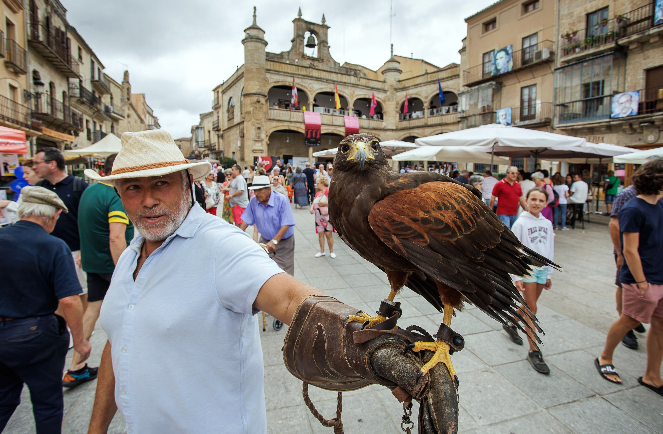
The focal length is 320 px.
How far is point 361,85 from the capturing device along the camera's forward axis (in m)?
32.8

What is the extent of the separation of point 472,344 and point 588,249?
668 centimetres

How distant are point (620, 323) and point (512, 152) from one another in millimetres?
10059

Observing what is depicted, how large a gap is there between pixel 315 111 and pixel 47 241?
1267 inches

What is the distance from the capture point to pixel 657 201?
312 cm

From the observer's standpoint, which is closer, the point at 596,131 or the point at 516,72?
the point at 596,131

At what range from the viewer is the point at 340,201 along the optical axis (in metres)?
1.56

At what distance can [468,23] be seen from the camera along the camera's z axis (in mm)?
26172

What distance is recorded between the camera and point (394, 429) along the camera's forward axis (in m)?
2.54

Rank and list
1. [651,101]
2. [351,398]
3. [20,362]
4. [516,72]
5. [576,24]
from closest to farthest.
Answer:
1. [20,362]
2. [351,398]
3. [651,101]
4. [576,24]
5. [516,72]

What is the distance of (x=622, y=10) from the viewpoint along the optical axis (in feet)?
55.5

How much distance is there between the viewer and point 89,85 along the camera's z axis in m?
27.3

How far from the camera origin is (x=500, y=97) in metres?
24.1

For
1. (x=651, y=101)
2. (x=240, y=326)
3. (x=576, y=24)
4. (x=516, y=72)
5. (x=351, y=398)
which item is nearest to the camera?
(x=240, y=326)

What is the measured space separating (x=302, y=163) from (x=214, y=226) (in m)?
30.7

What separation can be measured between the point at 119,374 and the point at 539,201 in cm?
422

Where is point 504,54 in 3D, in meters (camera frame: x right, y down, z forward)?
(12.77, -11.93, 23.20)

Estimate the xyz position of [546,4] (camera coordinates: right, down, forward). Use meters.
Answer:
(14.16, -13.99, 20.75)

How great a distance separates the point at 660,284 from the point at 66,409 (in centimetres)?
555

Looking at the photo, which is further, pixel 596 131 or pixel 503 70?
pixel 503 70

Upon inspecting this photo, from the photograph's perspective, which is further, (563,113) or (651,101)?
(563,113)

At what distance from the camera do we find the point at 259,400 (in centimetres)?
147

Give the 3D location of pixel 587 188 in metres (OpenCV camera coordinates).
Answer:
(9.49, -1.05, 11.66)
